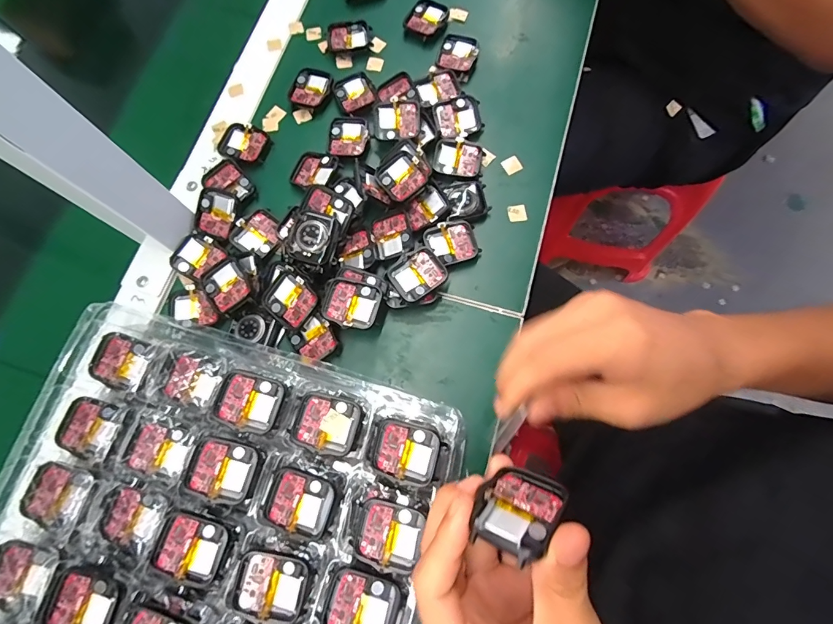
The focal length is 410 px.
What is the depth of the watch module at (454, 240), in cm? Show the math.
Endpoints: (424, 245), (472, 229)
Actual size ≈ 4.3 cm
Apparent size = √((472 − 424)² + (245 − 229)²) = 51 px
Depth = focal length × actual size / apparent size = 410 × 4.3 / 51 = 34.6 cm
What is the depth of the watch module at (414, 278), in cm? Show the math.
Endpoints: (397, 293), (437, 257)
Actual size ≈ 4.4 cm
Apparent size = √((437 − 397)² + (293 − 257)²) = 54 px
Depth = focal length × actual size / apparent size = 410 × 4.4 / 54 = 33.4 cm
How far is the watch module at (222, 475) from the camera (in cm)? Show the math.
Endpoints: (192, 461), (252, 480)
Actual size ≈ 4.2 cm
Apparent size = √((252 − 192)² + (480 − 461)²) = 63 px
Depth = focal length × actual size / apparent size = 410 × 4.2 / 63 = 27.3 cm
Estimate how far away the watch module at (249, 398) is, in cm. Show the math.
Endpoints: (221, 391), (277, 412)
Actual size ≈ 4.1 cm
Apparent size = √((277 − 221)² + (412 − 391)²) = 60 px
Depth = focal length × actual size / apparent size = 410 × 4.1 / 60 = 28.0 cm
